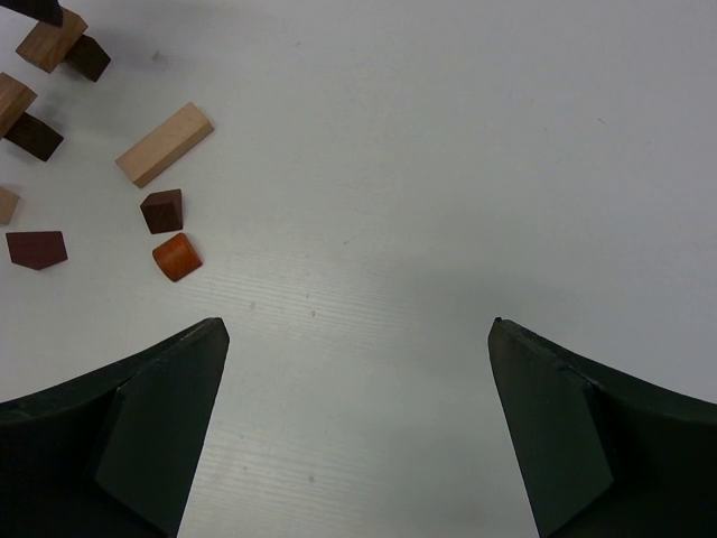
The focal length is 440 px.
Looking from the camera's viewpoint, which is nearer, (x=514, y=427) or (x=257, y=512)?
(x=514, y=427)

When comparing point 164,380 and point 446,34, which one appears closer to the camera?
point 164,380

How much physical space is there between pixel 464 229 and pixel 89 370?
0.343 meters

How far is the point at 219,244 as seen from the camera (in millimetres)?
391

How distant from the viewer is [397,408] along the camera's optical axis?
354 mm

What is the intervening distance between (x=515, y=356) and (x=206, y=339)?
0.089 m

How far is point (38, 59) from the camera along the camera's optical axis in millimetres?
390

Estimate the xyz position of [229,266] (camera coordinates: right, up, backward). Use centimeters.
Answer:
(-11.0, 0.1, -38.5)

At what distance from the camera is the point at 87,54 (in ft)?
1.357

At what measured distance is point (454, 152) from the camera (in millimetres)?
404

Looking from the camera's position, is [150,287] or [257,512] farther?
[150,287]

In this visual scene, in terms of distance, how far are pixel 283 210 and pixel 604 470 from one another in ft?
1.139

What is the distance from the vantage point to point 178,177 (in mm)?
407

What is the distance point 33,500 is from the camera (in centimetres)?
6.4

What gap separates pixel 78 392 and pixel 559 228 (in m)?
0.384

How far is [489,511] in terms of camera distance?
13.17 inches

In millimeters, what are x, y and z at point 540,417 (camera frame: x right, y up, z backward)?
(45, -36, -106)

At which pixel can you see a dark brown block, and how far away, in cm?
[161,210], 38.3 cm
